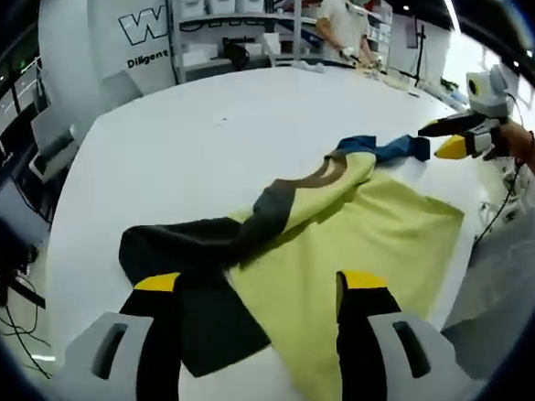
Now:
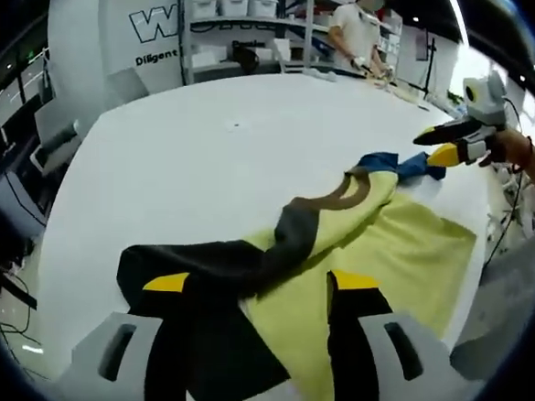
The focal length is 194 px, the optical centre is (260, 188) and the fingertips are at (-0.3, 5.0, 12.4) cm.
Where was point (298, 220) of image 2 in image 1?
[277, 198]
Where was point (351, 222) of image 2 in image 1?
[326, 198]
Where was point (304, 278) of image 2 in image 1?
[281, 251]
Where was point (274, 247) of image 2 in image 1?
[251, 220]
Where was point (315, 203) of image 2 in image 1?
[294, 184]
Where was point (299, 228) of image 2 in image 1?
[277, 205]
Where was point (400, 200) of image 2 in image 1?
[378, 179]
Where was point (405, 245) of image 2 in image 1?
[386, 222]
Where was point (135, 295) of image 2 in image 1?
[135, 271]
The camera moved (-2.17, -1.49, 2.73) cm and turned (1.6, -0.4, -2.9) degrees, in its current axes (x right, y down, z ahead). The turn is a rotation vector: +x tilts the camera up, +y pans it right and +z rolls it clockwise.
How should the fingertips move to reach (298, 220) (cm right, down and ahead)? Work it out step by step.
Same point in image 1: (277, 198)
Lens distortion: too large to triangulate
Depth by eye ≈ 20.4 cm
Right of the camera = (x - centre x) * depth / focal length = (298 - 260) * 20.4 / 194 = 4.0 cm
Down from the camera = (y - centre y) * depth / focal length = (220 - 188) * 20.4 / 194 = 3.4 cm
Offset = (right, down, depth) - fingertips = (4.0, 3.4, 20.4) - (-0.3, 5.0, 12.4) = (4.3, -1.6, 8.0) cm
If I closed now, would that point be between the fingertips? no
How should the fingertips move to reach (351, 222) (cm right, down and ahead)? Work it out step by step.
Same point in image 1: (326, 198)
Lens distortion: too large to triangulate
Depth by eye ≈ 20.7 cm
Right of the camera ≈ 10.6 cm
Down from the camera ≈ 4.1 cm
Offset = (right, down, depth) - fingertips = (10.6, 4.1, 20.7) - (-0.3, 5.0, 12.4) = (10.9, -0.9, 8.3) cm
If I closed now, would that point be between the fingertips? no
